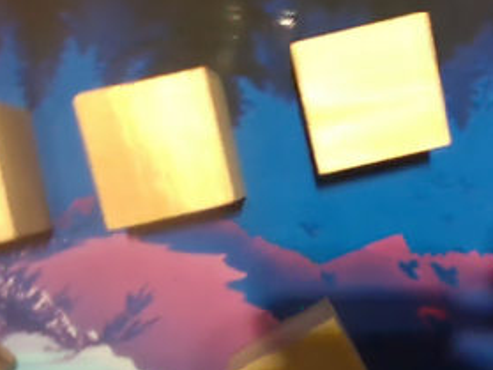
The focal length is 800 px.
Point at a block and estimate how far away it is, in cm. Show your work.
Location: (368, 80)
Endpoints: (302, 109), (439, 78)
Apparent size = sqrt((439 - 302)^2 + (109 - 78)^2) = 140 px
Real size: about 6.2 cm
Distance = focal length * real size / apparent size = 800 * 6.2 / 140 = 35.4 cm
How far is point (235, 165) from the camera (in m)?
0.392
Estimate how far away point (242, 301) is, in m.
0.421
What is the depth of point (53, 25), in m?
0.399
